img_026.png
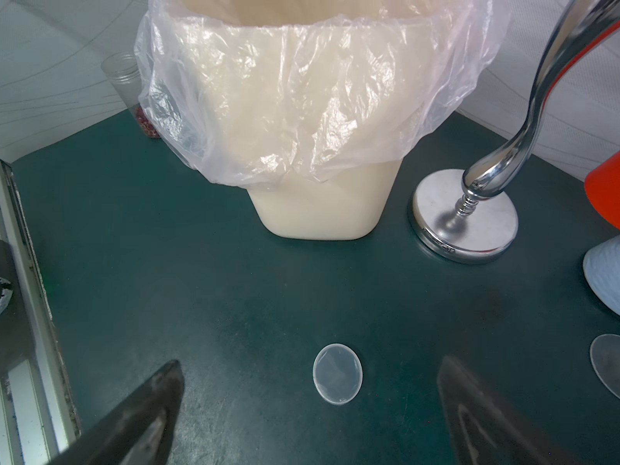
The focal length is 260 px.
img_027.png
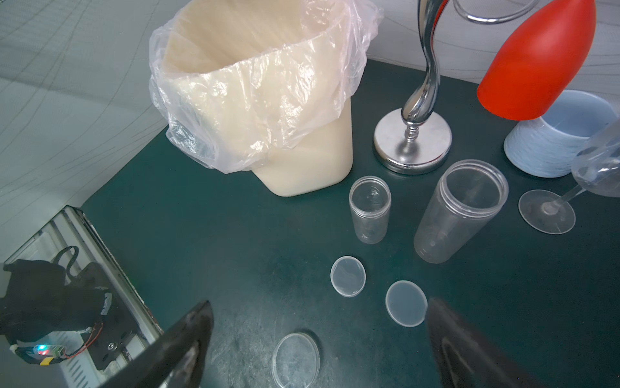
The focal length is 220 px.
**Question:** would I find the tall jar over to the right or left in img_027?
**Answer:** Right

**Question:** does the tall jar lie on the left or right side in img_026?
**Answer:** Left

